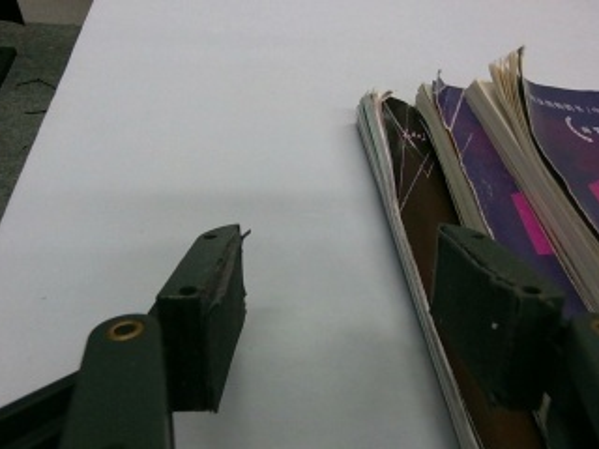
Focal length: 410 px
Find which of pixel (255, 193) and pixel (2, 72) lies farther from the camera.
Pixel (2, 72)
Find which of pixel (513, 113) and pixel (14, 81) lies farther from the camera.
Pixel (14, 81)
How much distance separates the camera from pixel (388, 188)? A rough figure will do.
Approx. 14 cm
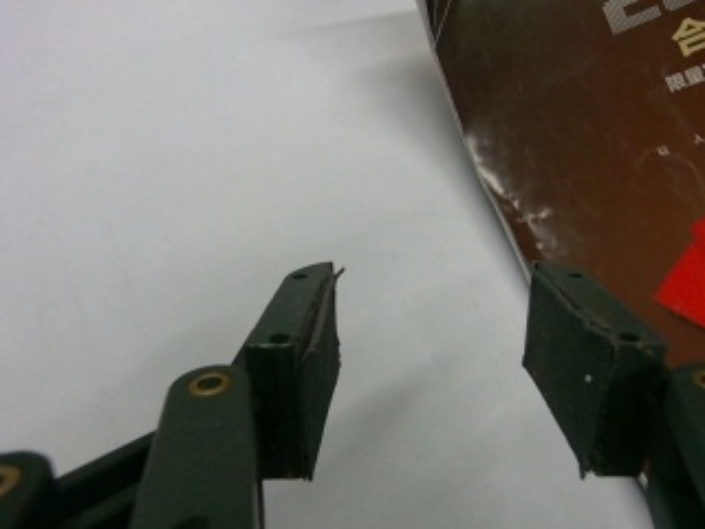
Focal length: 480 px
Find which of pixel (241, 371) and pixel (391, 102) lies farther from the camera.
Pixel (391, 102)
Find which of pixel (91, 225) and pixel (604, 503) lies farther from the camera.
Pixel (91, 225)
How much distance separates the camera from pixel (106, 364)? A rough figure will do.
Approx. 14 cm
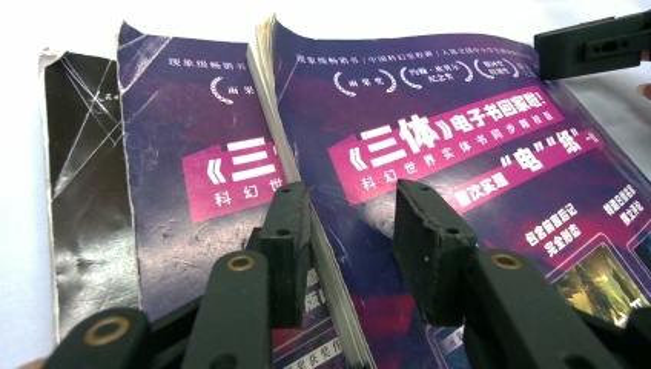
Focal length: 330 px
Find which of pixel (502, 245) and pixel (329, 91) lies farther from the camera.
Pixel (329, 91)
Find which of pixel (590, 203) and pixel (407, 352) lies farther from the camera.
Pixel (590, 203)
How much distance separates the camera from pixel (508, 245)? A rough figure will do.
Approx. 10 cm
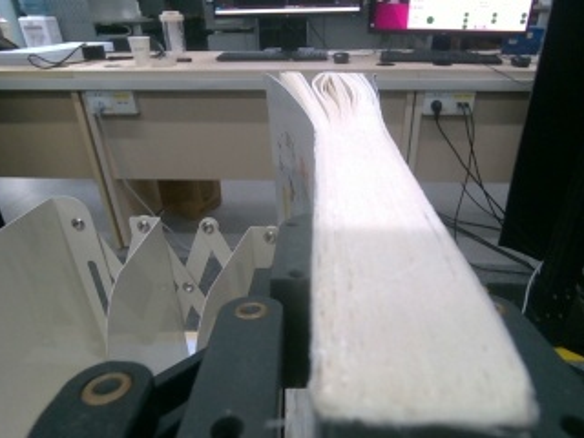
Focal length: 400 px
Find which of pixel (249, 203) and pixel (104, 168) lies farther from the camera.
Pixel (249, 203)
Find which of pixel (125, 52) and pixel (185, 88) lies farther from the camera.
Pixel (125, 52)
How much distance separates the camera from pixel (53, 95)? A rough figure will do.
Approx. 144 cm
